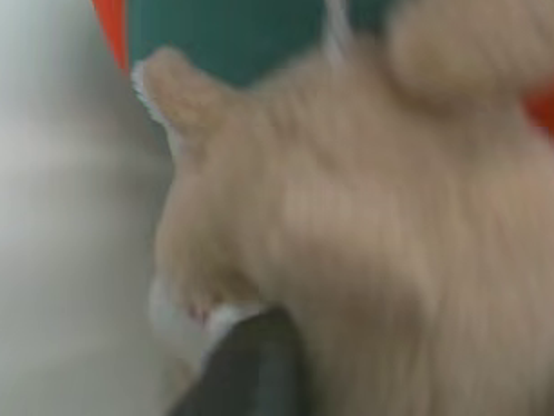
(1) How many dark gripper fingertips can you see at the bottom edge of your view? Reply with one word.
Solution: One
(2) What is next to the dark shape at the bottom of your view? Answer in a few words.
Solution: A tan furry toy animal
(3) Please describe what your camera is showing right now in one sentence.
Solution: A blurry close-up shows a tan furry toy animal with a white muzzle, with a dark fingertip beside it and green and orange behind it.
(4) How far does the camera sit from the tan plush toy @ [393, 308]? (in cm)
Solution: 7.9 cm
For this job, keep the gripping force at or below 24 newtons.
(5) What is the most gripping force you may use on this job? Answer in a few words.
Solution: 24 newtons
